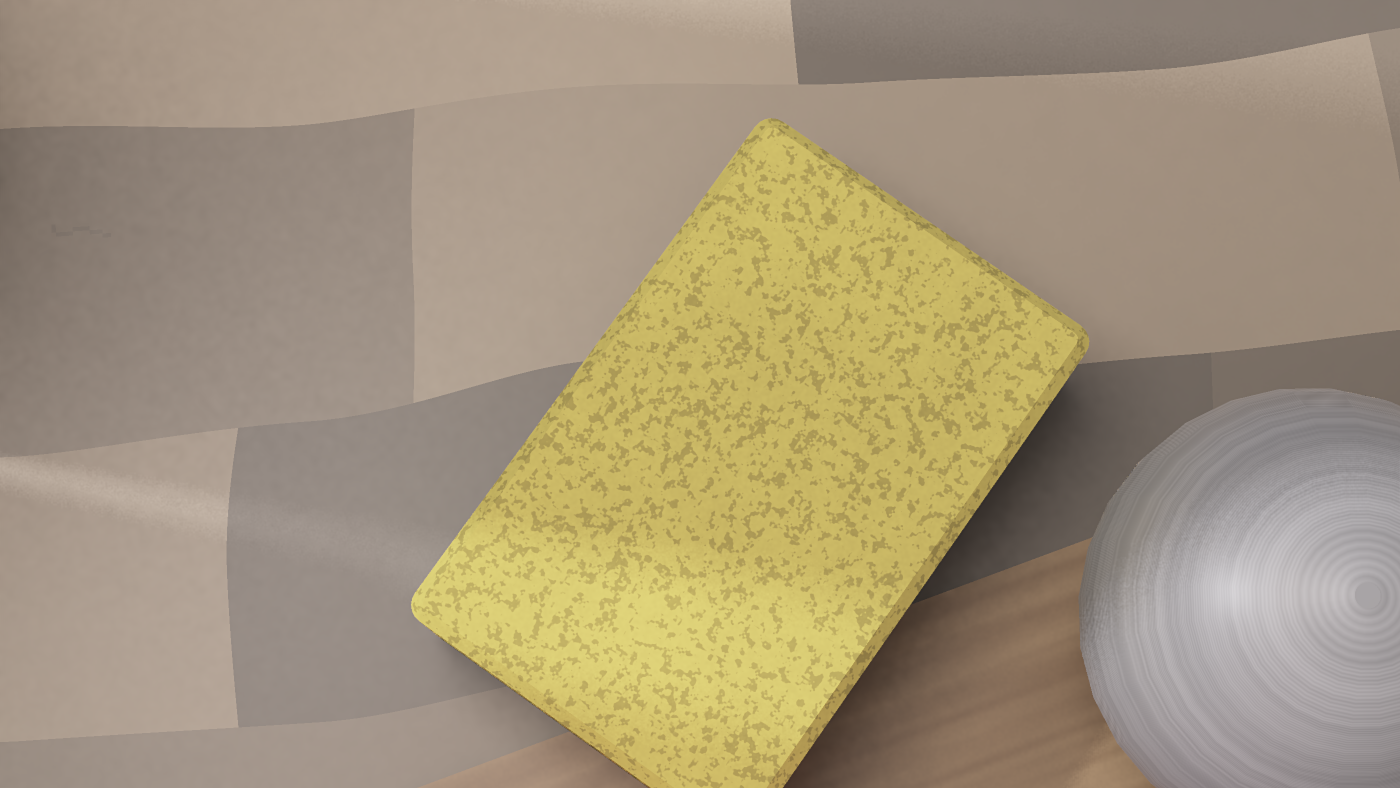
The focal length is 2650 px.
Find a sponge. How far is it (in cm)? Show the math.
Position in the image: (750, 473)
Endpoints: (570, 730), (927, 221)
Size in pixels = sqrt((927 - 570)^2 + (730 - 221)^2) = 622 px
Actual size: about 9.6 cm
Depth = focal length * actual size / size in pixels = 2650 * 9.6 / 622 = 40.9 cm
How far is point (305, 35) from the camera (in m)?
0.458
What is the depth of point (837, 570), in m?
0.402
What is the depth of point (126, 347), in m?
0.449
